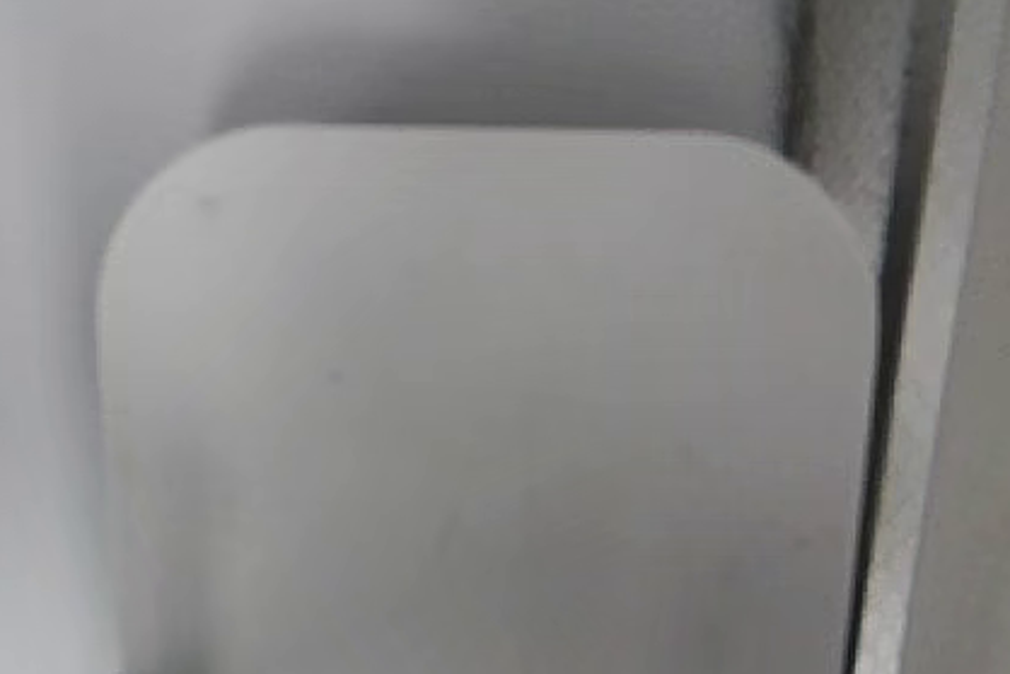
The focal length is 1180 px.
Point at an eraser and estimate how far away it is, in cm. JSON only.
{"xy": [479, 506], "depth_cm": 9.4}
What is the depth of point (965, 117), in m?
0.118
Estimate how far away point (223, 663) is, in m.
0.099
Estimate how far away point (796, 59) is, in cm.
11.6
